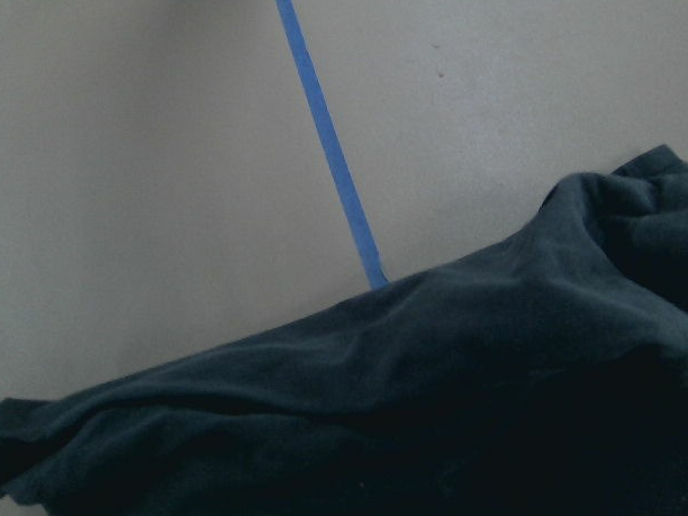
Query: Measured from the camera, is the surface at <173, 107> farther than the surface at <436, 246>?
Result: Yep.
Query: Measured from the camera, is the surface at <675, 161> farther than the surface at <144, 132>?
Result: Nope.
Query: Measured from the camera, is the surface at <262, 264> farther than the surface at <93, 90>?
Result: Nope.
